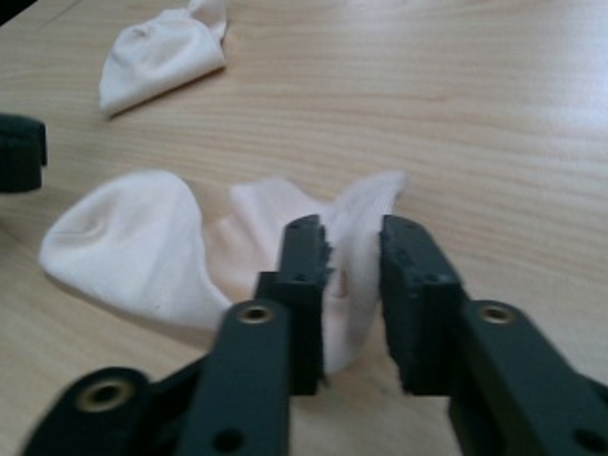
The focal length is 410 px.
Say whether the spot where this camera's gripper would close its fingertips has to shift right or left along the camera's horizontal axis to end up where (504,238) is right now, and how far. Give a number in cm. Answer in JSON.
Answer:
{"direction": "right", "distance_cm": 5.8}

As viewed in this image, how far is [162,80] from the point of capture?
253 millimetres

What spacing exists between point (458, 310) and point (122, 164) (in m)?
0.209

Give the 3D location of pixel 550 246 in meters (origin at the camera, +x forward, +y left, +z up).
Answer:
(0.137, -0.084, -0.006)

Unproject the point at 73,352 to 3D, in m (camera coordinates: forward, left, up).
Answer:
(0.161, 0.089, -0.048)

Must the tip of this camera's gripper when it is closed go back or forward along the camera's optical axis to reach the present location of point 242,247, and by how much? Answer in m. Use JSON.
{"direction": "forward", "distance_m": 0.046}

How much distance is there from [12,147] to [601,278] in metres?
0.225

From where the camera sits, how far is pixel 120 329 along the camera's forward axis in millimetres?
162

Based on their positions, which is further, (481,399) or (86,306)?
(86,306)

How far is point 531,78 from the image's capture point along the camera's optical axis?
188 mm

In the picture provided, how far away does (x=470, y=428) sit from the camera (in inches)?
2.53

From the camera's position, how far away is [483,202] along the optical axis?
0.506 ft

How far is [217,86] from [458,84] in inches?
5.53

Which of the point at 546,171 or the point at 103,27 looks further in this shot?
the point at 103,27

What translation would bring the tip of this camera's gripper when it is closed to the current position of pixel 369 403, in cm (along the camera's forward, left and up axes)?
(1.0, -0.7, -4.6)

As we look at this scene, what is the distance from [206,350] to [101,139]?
172 millimetres

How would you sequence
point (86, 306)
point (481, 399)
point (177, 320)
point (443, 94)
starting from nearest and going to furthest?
point (481, 399) → point (177, 320) → point (86, 306) → point (443, 94)

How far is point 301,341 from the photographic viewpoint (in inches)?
2.93

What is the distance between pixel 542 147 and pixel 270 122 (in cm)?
12.8

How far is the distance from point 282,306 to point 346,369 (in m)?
0.066

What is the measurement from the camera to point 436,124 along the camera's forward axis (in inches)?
7.32

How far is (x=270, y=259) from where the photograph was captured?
0.145 metres

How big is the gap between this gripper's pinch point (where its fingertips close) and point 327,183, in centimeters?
7.4

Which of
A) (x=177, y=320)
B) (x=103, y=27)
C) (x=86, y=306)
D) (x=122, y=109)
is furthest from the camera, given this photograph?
(x=103, y=27)

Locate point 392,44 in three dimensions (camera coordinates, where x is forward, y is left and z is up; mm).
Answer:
(233, -51, 105)

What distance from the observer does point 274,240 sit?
0.153 meters

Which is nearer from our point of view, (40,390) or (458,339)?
(458,339)
